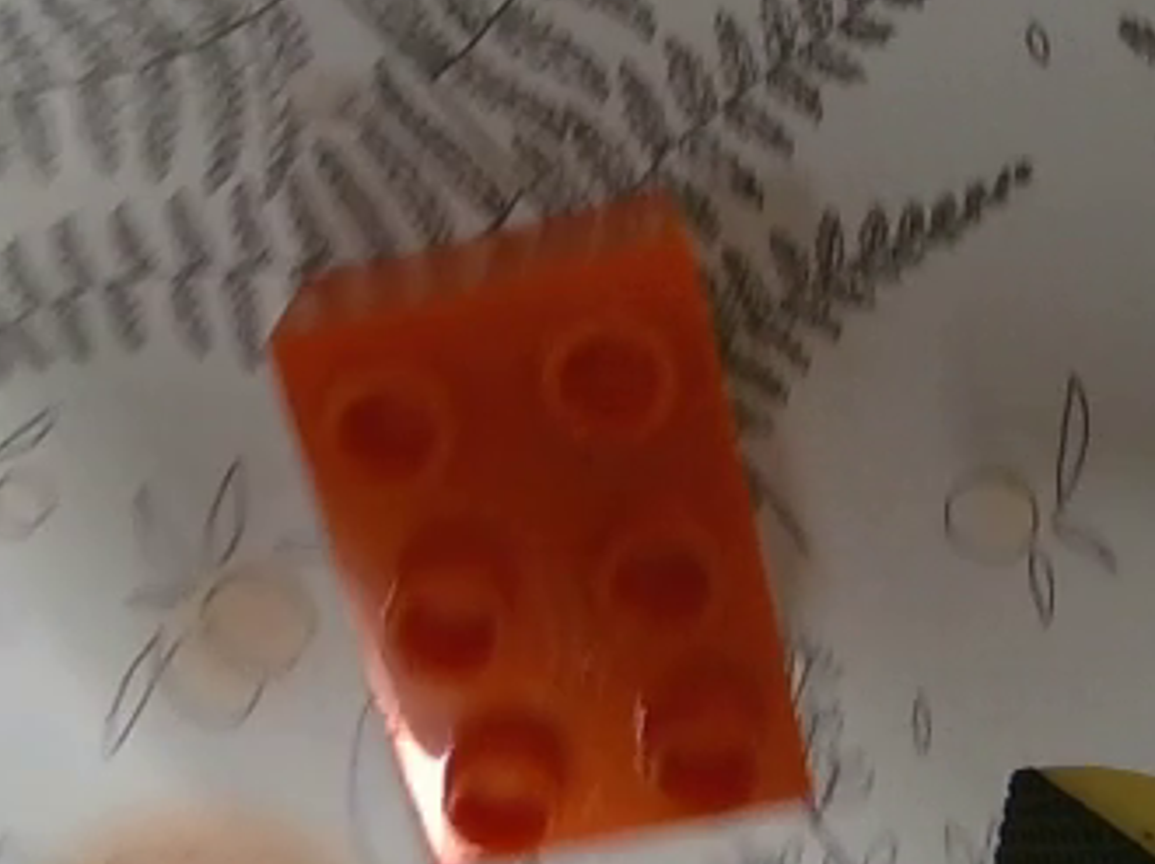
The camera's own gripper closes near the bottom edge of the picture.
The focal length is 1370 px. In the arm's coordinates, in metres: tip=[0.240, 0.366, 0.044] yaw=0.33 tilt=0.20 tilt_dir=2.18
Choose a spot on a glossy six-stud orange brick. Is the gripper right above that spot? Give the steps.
Glossy six-stud orange brick: pixel (537, 533)
Going straight down, the gripper lands at: (447, 741)
Gap right in the image ≈ 0.007 m
Gap up in the image ≈ 0.018 m
Image right, in the arm's axes = (cos(yaw), sin(yaw)) = (cos(0.33), sin(0.33)) = (0.946, 0.324)
Image up, in the arm's axes = (-sin(yaw), cos(yaw)) = (-0.324, 0.946)
Move = gap right × image right + gap up × image up = 0.007 × (0.946, 0.324) + 0.018 × (-0.324, 0.946) = (0.001, 0.019) m
Target = tip + move = (0.240, 0.366) + (0.001, 0.019) = (0.241, 0.385) m
Distance to move = √(0.001² + 0.019²) = 0.019 m
Lined up (within 0.02 m)? 0.019 < 0.02, so yes
